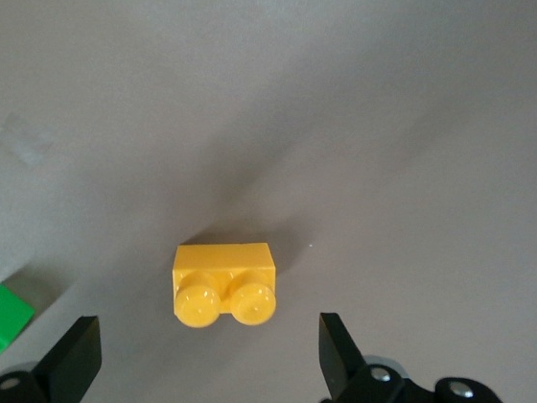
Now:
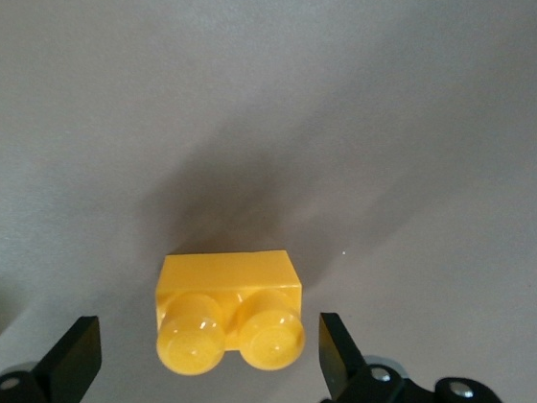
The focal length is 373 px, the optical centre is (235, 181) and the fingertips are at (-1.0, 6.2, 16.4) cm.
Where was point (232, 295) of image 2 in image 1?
[226, 273]
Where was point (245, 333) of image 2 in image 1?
[234, 299]
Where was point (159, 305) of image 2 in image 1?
[175, 280]
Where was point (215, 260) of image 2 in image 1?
[214, 249]
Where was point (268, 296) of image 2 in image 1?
[252, 274]
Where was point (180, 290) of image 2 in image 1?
[189, 270]
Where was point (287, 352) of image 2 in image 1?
[263, 312]
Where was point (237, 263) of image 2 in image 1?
[230, 251]
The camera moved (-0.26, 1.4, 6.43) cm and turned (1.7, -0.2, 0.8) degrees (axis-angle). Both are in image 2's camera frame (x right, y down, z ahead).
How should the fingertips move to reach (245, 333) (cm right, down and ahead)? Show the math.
In image 1: (234, 299)
Lens distortion: small
Corrected for the turn = (234, 299) rotated by (-1.7, 0.2, -0.8) degrees = (237, 311)
Parallax in y = 311 - 333 = -22 px
Pixels from centre = 311 - 181 = 130 px
Depth = (focal length * move down - pixels from centre * move ahead) / parallax = (373 * 1.4 - 130 * 6.43) / (-22) = (522.2 - 835.9) / (-22) = -313.7 / (-22) = 14.3 cm
Right of the camera = (x - centre x) * depth / focal length = (245 - 235) * 14.3 / 373 = 0.4 cm
Down from the camera = (y - centre y) * depth / focal length = (333 - 181) * 14.3 / 373 = 5.8 cm
Offset = (right, down, depth) - fingertips = (0.4, 5.8, 14.3) - (-1.0, 6.2, 16.4) = (1.4, -0.4, -2.1) cm
If I closed now, would that point be between the fingertips? yes
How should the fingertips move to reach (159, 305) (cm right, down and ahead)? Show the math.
In image 1: (175, 280)
Lens distortion: small
Corrected for the turn = (175, 280) rotated by (-1.7, 0.2, -0.8) degrees = (177, 293)
Parallax in x = 177 - 159 = 18 px
Pixels from centre = 177 - 235 = -58 px
Depth = (focal length * move right - pixels from centre * move ahead) / parallax = (373 * (-0.26) - (-58) * 6.43) / 18 = (-96.98 - (-372.94)) / 18 = 275.96 / 18 = 15.3 cm
Right of the camera = (x - centre x) * depth / focal length = (159 - 235) * 15.3 / 373 = -3.1 cm
Down from the camera = (y - centre y) * depth / focal length = (305 - 181) * 15.3 / 373 = 5.1 cm
Offset = (right, down, depth) - fingertips = (-3.1, 5.1, 15.3) - (-1.0, 6.2, 16.4) = (-2.1, -1.1, -1.1) cm
If I closed now, would that point be between the fingertips? maybe
